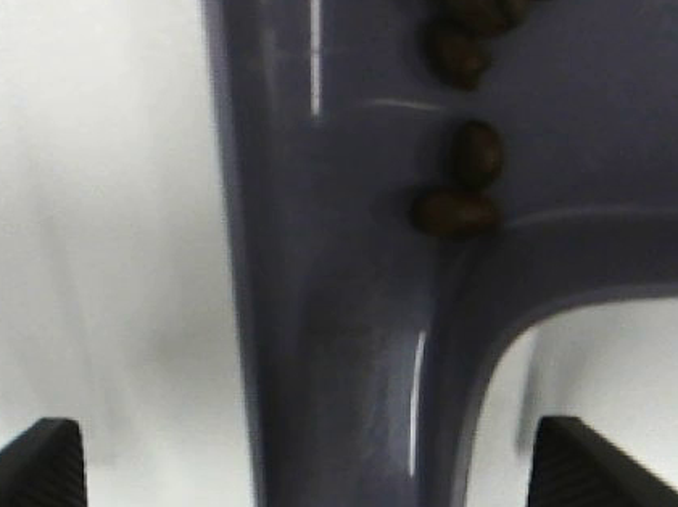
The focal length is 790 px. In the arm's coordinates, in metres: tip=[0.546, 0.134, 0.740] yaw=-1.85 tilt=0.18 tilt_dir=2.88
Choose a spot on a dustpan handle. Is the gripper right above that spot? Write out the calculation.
Dustpan handle: pixel (345, 398)
Going straight down, the gripper lands at: (305, 354)
Error right in the image ~ 0.008 m
Error up in the image ~ -0.009 m
Image right, in the arm's axes = (cos(yaw), sin(yaw)) = (cos(-1.85), sin(-1.85)) = (-0.276, -0.961)
Image up, in the arm's axes = (-sin(yaw), cos(yaw)) = (0.961, -0.276)
Move = error right * image right + error up * image up = 0.008 * (-0.276, -0.961) + (-0.009) * (0.961, -0.276) = (-0.011, -0.005) m
Goal = tip + move = (0.546, 0.134) + (-0.011, -0.005) = (0.535, 0.129) m
Length of the move = sqrt((-0.011)**2 + (-0.005)**2) = 0.012 m
Lined up (within 0.02 m)? 0.012 < 0.02, so yes
